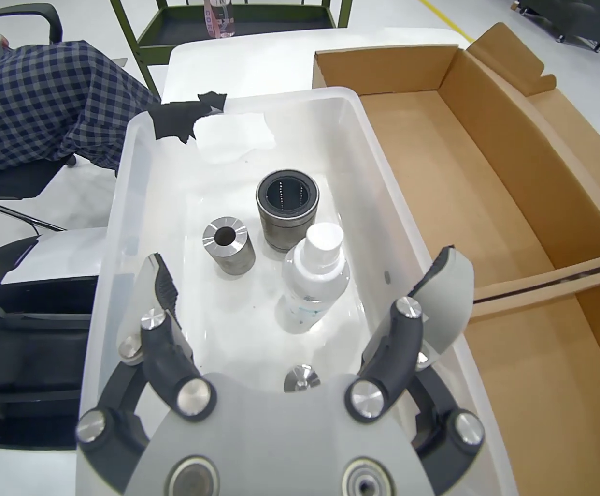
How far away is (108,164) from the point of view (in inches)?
20.32

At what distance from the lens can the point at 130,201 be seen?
0.159m

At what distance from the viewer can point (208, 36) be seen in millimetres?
734

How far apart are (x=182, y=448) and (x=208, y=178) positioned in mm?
241

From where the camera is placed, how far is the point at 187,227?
0.244m

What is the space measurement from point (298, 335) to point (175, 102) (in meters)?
0.223

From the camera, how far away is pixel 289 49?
38.9cm

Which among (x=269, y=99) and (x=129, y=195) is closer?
(x=129, y=195)

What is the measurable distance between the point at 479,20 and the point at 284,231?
2968mm

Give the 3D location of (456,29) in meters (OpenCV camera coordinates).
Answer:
(1.248, -1.721, 1.623)

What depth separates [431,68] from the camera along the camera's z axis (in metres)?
0.311

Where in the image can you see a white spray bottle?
(315, 277)

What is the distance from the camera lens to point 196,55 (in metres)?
0.379

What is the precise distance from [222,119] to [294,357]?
0.213m

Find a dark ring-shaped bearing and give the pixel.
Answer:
(287, 211)

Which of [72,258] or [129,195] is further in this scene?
[72,258]

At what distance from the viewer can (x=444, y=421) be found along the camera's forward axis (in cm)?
7.0

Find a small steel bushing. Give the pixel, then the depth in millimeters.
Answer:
[228, 244], 202 millimeters

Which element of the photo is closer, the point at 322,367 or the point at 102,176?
the point at 322,367

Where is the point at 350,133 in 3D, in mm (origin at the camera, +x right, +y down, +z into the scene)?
(43, -99, 195)
